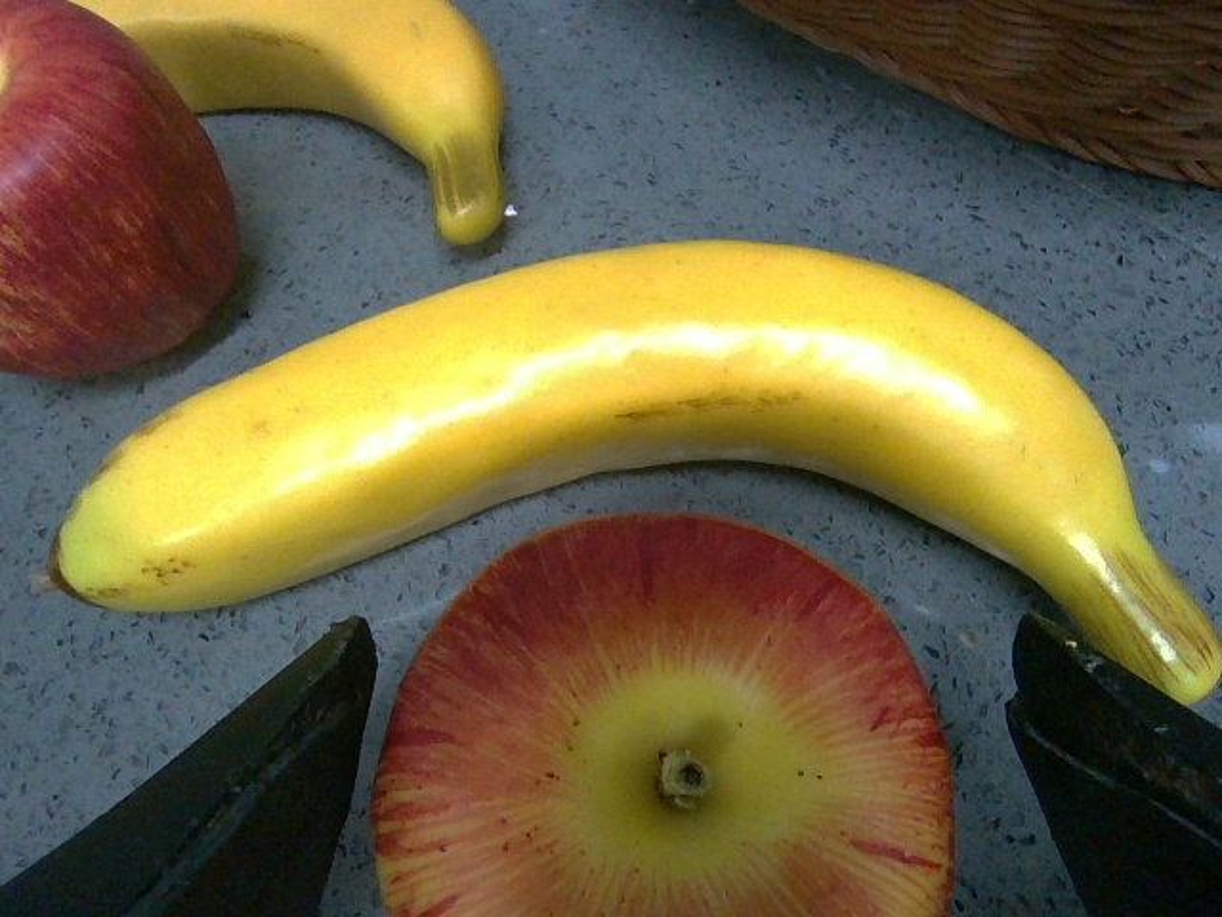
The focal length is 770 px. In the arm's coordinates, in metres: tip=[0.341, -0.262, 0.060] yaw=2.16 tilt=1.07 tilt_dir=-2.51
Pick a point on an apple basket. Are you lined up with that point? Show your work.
Apple basket: at (1110, 81)
Spot straight below the gripper: (677, 630)
Error right in the image ≈ 0.102 m
Error up in the image ≈ 0.131 m
Image right, in the arm's axes = (cos(yaw), sin(yaw)) = (cos(2.16), sin(2.16)) = (-0.556, 0.831)
Image up, in the arm's axes = (-sin(yaw), cos(yaw)) = (-0.831, -0.556)
Move = error right × image right + error up × image up = 0.102 × (-0.556, 0.831) + 0.131 × (-0.831, -0.556) = (-0.166, 0.012) m
Goal = tip + move = (0.341, -0.262) + (-0.166, 0.012) = (0.175, -0.250) m
Distance to move = √((-0.166)² + 0.012²) = 0.166 m
Lined up (within 0.02 m)? 0.166 ≥ 0.02, so no
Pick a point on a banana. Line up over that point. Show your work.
Banana: at (524, 381)
Spot straight below the gripper: (677, 630)
Error right in the image ≈ -0.025 m
Error up in the image ≈ 0.044 m
Image right, in the arm's axes = (cos(yaw), sin(yaw)) = (cos(2.16), sin(2.16)) = (-0.556, 0.831)
Image up, in the arm's axes = (-sin(yaw), cos(yaw)) = (-0.831, -0.556)
Move = error right × image right + error up × image up = -0.025 × (-0.556, 0.831) + 0.044 × (-0.831, -0.556) = (-0.023, -0.045) m
Goal = tip + move = (0.341, -0.262) + (-0.023, -0.045) = (0.318, -0.307) m
Distance to move = √((-0.023)² + (-0.045)²) = 0.051 m
Lined up before the move (within 0.02 m)? 0.051 ≥ 0.02, so no
